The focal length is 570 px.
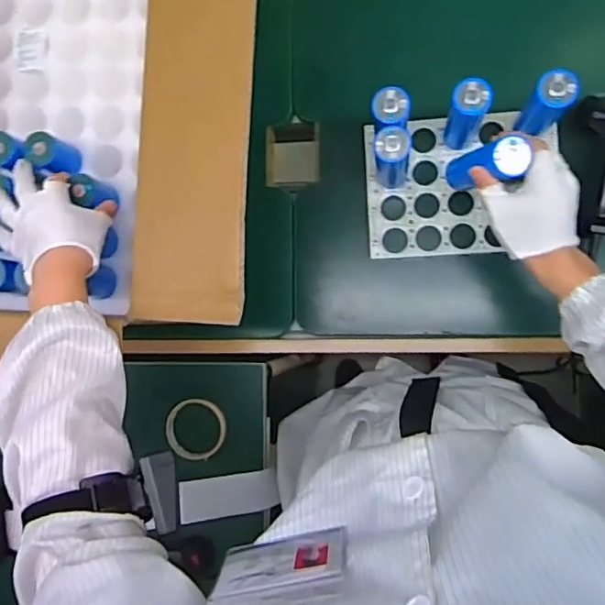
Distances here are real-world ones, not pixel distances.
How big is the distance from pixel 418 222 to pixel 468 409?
10.53 inches

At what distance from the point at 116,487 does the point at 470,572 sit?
0.963ft

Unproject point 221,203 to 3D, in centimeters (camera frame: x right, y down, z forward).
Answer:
(-7.0, -8.6, 48.7)

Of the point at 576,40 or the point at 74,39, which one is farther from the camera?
the point at 576,40

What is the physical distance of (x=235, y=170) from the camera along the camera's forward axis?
18.96 inches

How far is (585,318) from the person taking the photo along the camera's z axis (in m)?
0.523

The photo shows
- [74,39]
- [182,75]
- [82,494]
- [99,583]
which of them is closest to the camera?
[99,583]

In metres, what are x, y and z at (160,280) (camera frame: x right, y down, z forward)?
(-0.133, -0.020, 0.531)

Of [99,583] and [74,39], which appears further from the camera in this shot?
[74,39]

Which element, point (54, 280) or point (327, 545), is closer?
point (327, 545)

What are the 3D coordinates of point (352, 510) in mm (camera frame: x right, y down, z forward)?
(40, 165, 450)

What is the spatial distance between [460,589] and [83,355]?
14.16 inches

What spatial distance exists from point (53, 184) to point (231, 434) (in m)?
0.414

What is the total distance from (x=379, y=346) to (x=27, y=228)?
58.7 cm

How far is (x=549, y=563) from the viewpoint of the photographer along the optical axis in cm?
29.5

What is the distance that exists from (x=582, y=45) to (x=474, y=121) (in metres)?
0.277

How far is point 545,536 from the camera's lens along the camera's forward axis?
0.307 metres

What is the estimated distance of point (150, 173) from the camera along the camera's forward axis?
546 mm

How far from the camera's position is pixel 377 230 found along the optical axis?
73.7 centimetres

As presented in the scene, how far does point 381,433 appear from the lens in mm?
563

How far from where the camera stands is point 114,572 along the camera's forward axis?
0.386 meters

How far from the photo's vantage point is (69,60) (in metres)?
0.705

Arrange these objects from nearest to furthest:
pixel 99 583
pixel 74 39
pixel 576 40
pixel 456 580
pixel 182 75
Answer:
1. pixel 456 580
2. pixel 99 583
3. pixel 182 75
4. pixel 74 39
5. pixel 576 40
